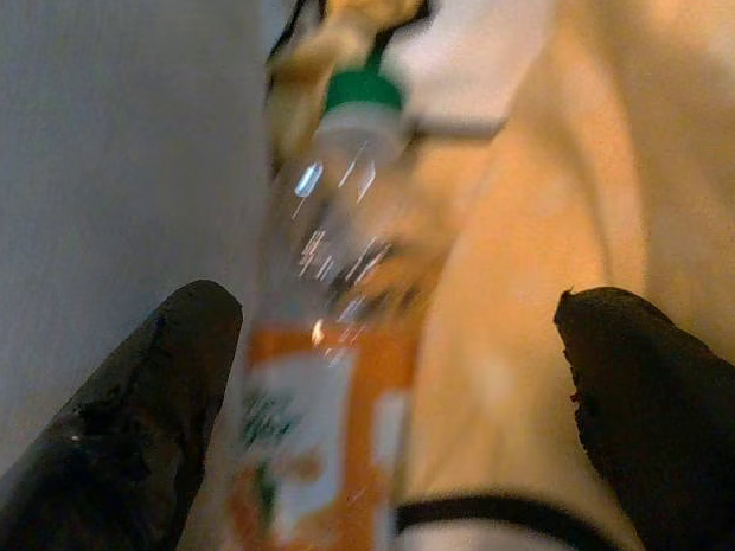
- distance camera pixel (588,215)
(in meters) Answer in JSON.
- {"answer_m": 0.118}
- I need to know which is nearer the camera, pixel (342,476) or pixel (636,360). Answer in JSON.
- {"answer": "pixel (636,360)"}
- What's the 3D distance pixel (198,354) to pixel (636,360), in meters? Answer in JSON.
- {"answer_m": 0.072}
- Give me the range from the camera to pixel (198,354). (in meters) Answer in JSON.
- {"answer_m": 0.078}
- Distance from pixel (619,454) to pixel (593,414), in meters? Answer in JSON.
- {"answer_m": 0.009}
